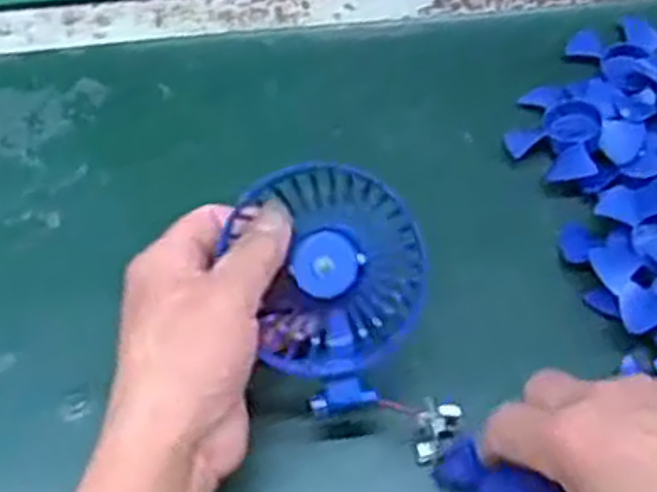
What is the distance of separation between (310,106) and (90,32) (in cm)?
13.5

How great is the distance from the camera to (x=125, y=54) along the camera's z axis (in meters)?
0.587

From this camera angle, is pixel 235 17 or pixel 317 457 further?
pixel 235 17

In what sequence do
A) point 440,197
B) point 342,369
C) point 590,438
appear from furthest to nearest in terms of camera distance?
point 440,197 → point 342,369 → point 590,438

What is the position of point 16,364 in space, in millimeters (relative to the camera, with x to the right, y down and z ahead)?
(-145, 54, 509)

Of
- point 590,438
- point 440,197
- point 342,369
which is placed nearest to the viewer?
point 590,438

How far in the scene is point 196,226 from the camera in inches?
18.57

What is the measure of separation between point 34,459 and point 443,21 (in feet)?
1.038

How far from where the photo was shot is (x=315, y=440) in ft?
1.636

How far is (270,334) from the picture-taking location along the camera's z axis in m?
0.479

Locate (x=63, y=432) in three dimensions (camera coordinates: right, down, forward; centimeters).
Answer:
(-11.9, 8.3, 49.3)

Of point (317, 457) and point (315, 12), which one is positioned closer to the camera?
point (317, 457)

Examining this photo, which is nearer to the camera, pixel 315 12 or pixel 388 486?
pixel 388 486

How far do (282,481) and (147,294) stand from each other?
0.115 m

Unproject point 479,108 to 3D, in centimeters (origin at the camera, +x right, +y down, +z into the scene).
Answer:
(8.3, -7.6, 56.4)

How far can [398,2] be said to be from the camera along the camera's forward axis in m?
0.599

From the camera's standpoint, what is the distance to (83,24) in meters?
0.602

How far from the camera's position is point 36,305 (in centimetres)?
52.4

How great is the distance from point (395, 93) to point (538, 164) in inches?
3.58

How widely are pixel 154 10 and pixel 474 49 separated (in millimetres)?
188

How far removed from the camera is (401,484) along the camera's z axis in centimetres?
48.2

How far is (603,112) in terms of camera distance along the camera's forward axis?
54.3cm

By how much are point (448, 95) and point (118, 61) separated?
18.5cm
